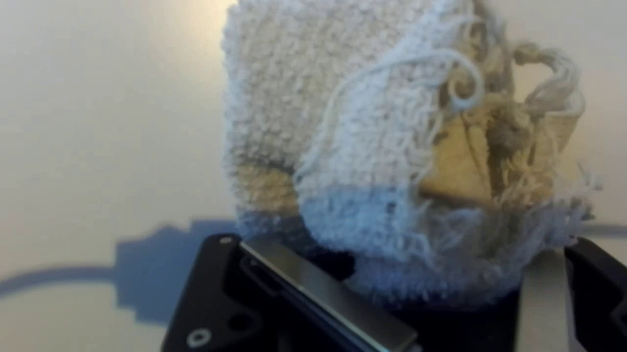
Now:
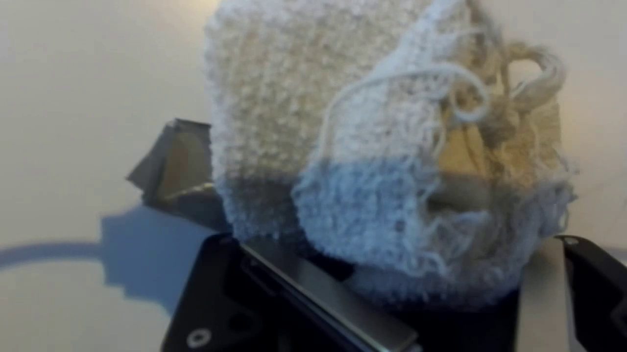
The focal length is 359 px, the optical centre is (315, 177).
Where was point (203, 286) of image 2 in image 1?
on the gripper
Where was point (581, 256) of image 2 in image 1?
on the gripper
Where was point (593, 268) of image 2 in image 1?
on the gripper
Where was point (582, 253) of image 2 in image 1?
on the gripper
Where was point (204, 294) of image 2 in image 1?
on the gripper
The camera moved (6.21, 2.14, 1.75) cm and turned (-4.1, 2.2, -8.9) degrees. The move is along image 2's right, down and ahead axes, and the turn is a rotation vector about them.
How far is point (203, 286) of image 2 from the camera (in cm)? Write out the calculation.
Same point in image 1: it moves with the camera, so can't triangulate
Estimated depth ≈ 9.0 cm
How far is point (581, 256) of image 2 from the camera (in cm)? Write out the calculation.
Same point in image 1: it moves with the camera, so can't triangulate
Estimated depth ≈ 9.6 cm
